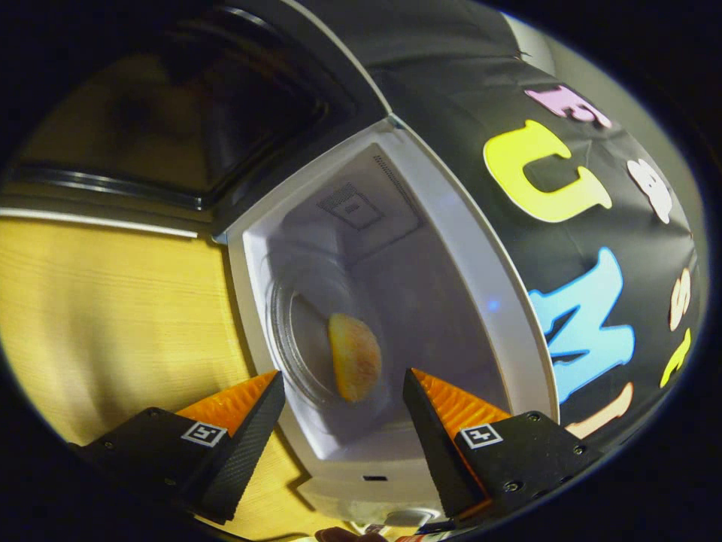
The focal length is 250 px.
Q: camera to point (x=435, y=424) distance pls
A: 83 mm
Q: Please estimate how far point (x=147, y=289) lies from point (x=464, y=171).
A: 600 mm
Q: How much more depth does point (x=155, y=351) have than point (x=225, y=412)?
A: 51 mm
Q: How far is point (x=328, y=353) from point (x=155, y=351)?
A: 183 mm
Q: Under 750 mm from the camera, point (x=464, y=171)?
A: Yes
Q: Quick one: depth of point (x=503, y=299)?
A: 116 mm
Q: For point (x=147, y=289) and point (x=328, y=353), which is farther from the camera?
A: Point (x=328, y=353)
